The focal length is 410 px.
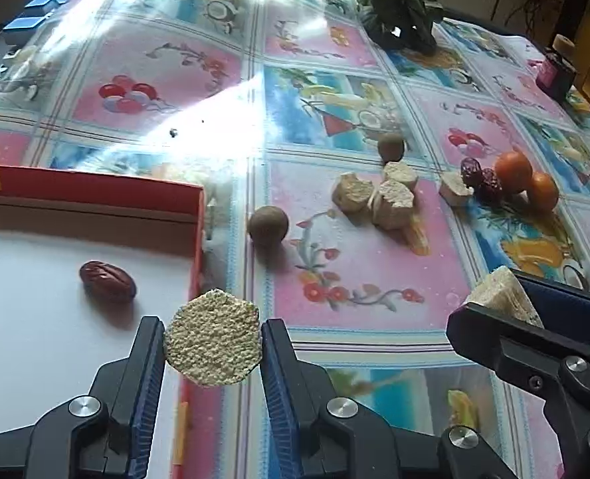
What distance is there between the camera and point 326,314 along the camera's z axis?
0.21 metres

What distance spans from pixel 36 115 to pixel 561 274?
0.42 metres

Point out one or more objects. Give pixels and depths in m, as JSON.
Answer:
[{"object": "red box", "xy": [1, 181], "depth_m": 0.193}, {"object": "red date", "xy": [105, 283], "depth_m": 0.177}]

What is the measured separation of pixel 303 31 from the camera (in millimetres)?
431

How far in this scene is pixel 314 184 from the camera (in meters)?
0.28

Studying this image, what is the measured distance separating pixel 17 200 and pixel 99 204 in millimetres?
55

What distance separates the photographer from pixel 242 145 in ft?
0.94

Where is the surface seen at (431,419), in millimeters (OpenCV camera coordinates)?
(73, 90, 188)

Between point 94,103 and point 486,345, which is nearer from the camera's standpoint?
point 486,345

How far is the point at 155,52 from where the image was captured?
0.32 meters

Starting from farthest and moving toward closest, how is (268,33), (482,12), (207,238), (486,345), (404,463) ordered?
(482,12) → (268,33) → (207,238) → (486,345) → (404,463)

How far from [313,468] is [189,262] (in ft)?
0.52

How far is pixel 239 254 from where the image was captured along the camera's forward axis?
0.750 feet

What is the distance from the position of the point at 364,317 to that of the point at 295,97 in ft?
0.68

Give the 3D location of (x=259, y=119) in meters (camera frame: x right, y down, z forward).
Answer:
(-0.026, -0.094, 0.312)

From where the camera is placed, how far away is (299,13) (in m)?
0.45

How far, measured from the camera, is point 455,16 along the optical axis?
2.111 ft

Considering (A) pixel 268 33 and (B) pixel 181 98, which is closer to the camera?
(B) pixel 181 98
